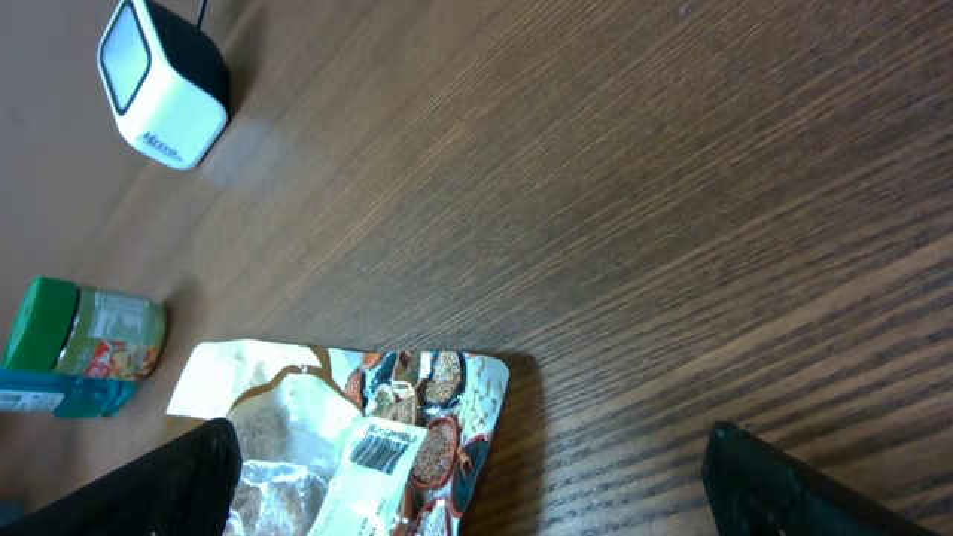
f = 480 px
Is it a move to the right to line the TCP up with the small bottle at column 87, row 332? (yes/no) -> No
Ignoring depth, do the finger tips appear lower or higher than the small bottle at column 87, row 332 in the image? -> In the image, the finger tips appear lower than the small bottle at column 87, row 332.
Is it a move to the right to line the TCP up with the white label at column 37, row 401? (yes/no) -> No
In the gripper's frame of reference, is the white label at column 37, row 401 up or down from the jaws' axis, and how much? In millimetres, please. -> Go 178mm down.
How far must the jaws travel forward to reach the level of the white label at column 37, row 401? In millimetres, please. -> Approx. 220mm.
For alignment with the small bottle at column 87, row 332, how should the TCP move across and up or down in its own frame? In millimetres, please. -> You'd move 268mm to the left and 108mm down.
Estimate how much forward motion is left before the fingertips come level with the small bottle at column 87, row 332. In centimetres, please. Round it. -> It's 21cm.
